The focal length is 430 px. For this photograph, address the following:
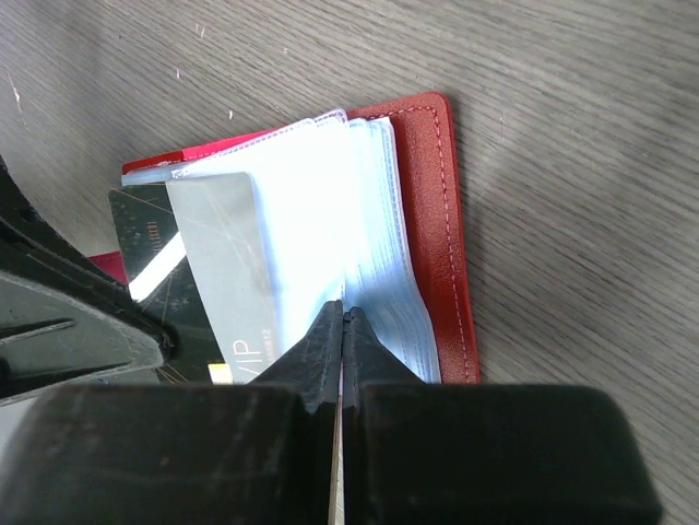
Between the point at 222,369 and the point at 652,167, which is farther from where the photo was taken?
the point at 222,369

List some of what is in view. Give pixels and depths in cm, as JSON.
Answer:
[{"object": "dark card", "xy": [142, 235], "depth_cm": 14.6}]

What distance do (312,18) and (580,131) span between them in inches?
3.44

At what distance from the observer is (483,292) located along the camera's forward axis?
0.416 feet

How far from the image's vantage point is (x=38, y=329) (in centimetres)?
15.5

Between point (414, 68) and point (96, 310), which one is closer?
point (414, 68)

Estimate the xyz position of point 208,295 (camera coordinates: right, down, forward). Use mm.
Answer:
(-51, 12, 153)

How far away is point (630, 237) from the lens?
0.102m

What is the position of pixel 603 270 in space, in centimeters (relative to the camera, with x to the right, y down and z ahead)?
(6.4, 0.2, 10.7)

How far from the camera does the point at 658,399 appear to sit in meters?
0.108

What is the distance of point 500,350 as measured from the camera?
129mm

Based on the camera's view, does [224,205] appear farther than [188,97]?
No

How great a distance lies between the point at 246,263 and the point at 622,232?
11.2 cm

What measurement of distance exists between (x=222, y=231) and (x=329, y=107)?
0.178ft

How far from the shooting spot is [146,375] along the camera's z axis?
16.6cm

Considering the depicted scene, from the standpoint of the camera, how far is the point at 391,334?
0.453 ft

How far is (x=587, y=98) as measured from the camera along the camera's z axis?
0.099 m

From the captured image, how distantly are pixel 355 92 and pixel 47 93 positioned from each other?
0.696 ft
